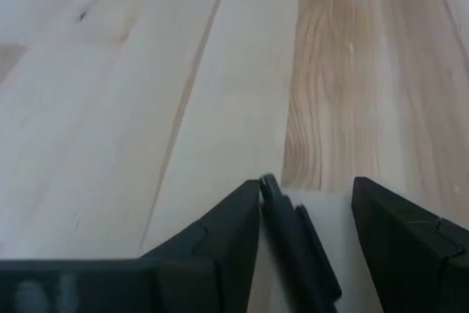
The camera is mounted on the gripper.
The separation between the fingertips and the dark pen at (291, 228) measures 0.015m.
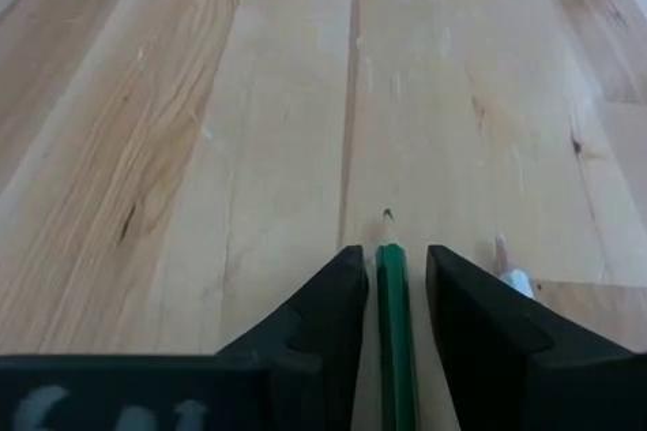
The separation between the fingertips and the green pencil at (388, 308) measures 0.039m.
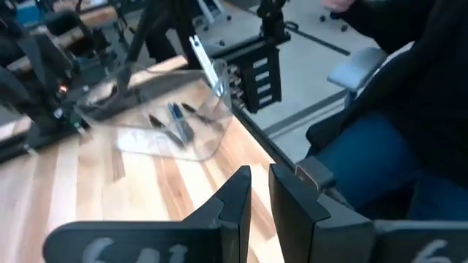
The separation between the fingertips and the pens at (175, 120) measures 0.402m.
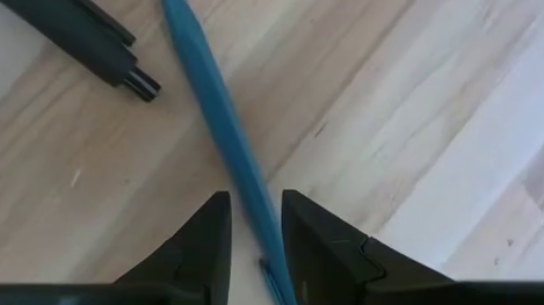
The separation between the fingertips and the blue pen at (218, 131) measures 0.023m.
